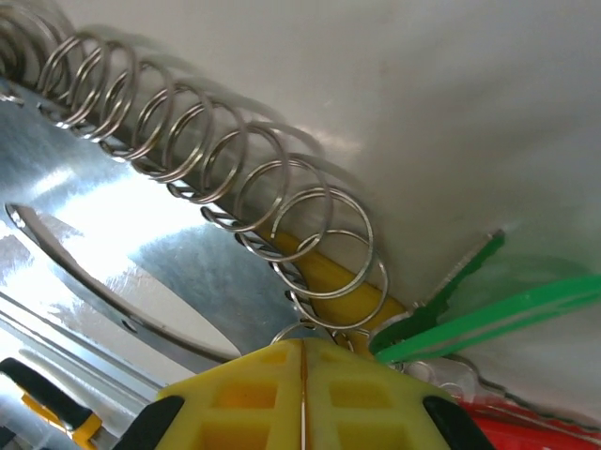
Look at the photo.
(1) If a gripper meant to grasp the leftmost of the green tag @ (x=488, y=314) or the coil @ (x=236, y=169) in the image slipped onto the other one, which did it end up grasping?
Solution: the green tag
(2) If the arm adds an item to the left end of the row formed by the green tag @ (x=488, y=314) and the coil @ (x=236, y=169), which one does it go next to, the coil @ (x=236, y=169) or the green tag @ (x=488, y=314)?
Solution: the coil
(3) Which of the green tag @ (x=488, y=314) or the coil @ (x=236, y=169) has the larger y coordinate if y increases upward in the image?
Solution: the coil
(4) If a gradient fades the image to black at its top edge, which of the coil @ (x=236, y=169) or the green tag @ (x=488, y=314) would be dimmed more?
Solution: the coil
